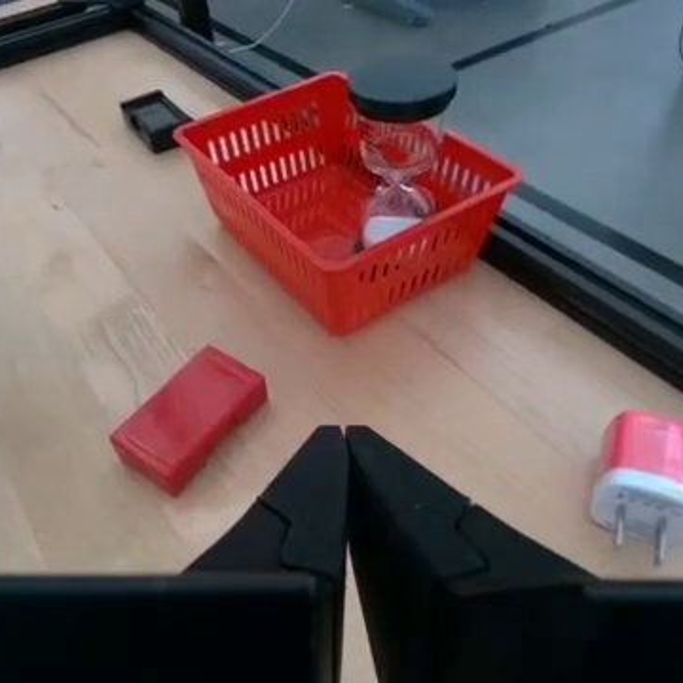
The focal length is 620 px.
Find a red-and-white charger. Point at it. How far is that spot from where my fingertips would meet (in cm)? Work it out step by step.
Where the fingertips would meet: pixel (341, 449), depth ≈ 10.9 cm
Red-and-white charger: pixel (646, 473), depth ≈ 20.4 cm
Ahead = object depth − fingertip depth = 20.4 − 10.9 = 9.5 cm
Right of the fingertips ≈ 11.1 cm
Down from the fingertips ≈ 2.5 cm
Distance = √(ahead² + right² + down²) = √(9.5² + 11.1² + 2.5²) = 14.8 cm
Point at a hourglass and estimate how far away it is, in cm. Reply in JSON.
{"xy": [399, 141], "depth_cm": 26.8}
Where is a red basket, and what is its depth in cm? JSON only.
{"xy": [317, 190], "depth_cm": 38.2}
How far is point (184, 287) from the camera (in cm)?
33.5
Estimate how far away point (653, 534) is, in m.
0.213
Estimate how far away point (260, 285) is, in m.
0.331
